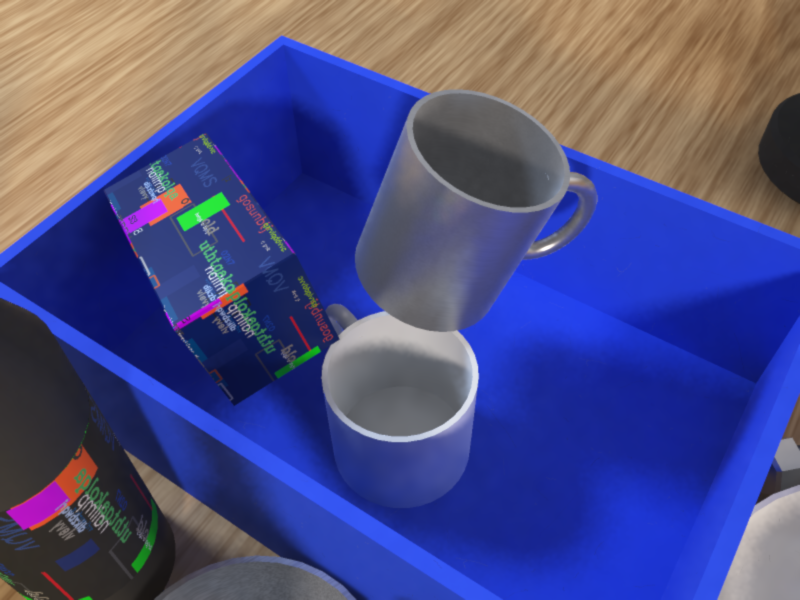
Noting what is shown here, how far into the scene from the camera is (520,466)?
1.526ft

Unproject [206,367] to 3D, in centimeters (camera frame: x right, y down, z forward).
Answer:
(-9.5, 3.3, 38.7)

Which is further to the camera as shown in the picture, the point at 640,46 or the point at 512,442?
the point at 640,46

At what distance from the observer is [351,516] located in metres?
0.325

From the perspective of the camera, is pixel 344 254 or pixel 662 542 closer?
pixel 662 542

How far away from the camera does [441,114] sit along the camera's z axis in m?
0.406

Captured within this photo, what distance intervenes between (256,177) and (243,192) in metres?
0.172

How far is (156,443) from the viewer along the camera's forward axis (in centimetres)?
41.9

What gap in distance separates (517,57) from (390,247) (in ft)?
1.307

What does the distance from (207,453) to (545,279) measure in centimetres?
27.3

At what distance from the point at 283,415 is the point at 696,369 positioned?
0.266 metres

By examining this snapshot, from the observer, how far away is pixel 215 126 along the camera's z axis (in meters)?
0.511

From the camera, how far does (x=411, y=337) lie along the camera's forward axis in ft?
1.487

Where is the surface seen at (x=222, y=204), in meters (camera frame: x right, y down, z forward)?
(-0.092, -0.049, 0.406)

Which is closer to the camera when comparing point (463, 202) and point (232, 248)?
point (463, 202)

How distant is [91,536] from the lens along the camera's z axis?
34.3cm

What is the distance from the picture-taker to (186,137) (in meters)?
0.492
